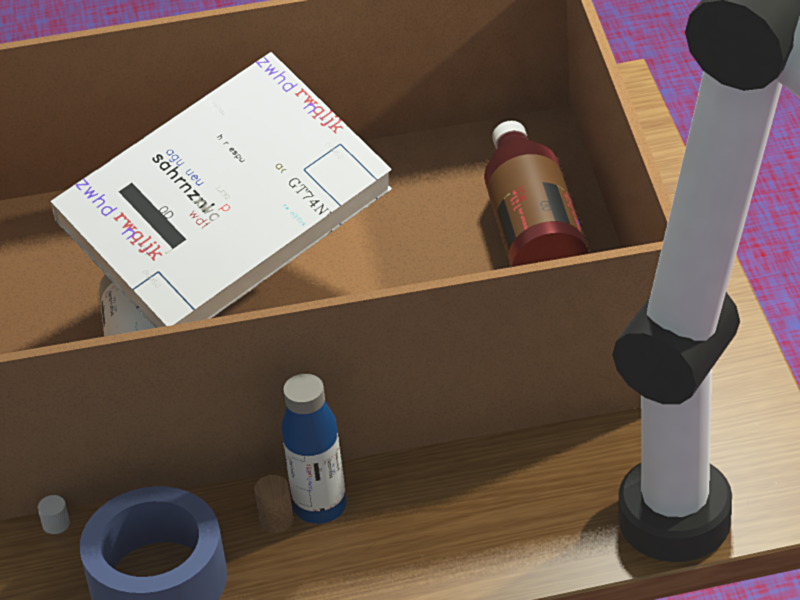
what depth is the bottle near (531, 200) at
2.04 m

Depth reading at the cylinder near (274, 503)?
1.86 m

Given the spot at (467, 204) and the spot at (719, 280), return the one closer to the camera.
the spot at (719, 280)

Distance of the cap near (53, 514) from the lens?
1.88 m

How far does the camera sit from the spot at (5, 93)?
2.12 m

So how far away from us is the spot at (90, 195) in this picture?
1.99 m

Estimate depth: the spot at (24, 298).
2.10 m

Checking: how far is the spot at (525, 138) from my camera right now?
2.13 m

